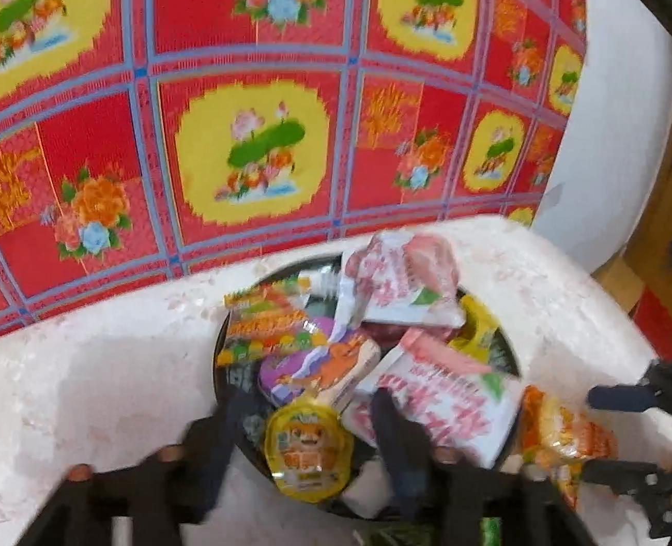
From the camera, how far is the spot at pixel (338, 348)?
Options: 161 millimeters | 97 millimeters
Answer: 161 millimeters
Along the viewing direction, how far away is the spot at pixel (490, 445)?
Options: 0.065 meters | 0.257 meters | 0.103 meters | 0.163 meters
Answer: 0.103 meters
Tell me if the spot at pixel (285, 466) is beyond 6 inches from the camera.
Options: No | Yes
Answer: No
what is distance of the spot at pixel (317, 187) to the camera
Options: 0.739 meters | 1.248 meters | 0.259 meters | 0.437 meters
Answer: 0.259 meters
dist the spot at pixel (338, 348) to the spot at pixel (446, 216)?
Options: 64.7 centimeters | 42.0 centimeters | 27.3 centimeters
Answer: 27.3 centimeters
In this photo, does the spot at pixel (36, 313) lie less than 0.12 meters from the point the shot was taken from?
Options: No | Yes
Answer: No
